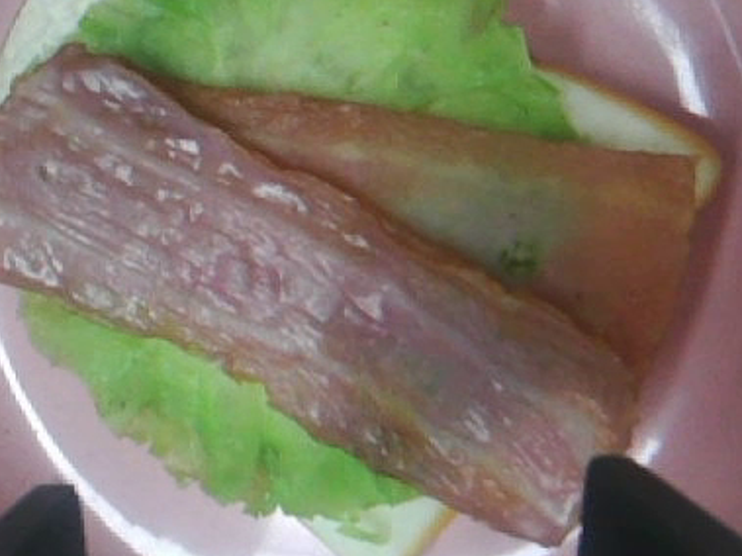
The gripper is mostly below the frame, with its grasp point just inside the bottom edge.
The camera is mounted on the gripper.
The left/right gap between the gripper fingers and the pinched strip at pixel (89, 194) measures 42 mm left.
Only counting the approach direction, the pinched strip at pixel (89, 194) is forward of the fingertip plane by 83 mm.
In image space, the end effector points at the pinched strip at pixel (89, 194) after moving up.
